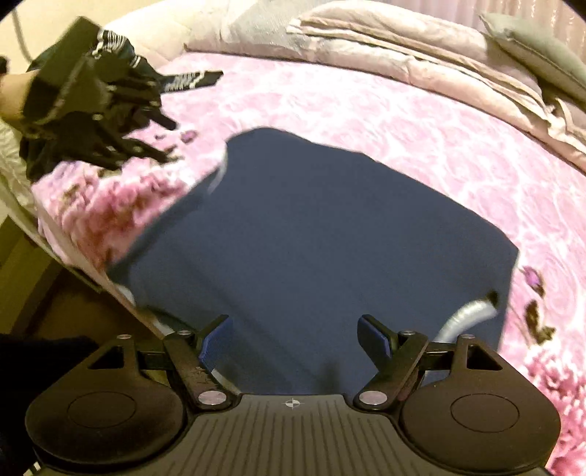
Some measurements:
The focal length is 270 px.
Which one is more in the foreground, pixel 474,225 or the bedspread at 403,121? pixel 474,225
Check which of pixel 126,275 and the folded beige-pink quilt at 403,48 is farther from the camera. folded beige-pink quilt at 403,48
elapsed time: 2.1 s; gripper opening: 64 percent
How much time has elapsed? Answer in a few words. 2.1 s
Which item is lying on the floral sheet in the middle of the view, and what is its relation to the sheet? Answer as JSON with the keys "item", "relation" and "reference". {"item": "dark blue cloth", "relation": "on", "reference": "floral sheet"}
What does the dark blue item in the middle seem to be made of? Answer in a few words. Soft fabric
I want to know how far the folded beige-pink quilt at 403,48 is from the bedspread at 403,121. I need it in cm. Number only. 28.6
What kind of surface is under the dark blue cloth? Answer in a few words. A bed with a pink floral sheet
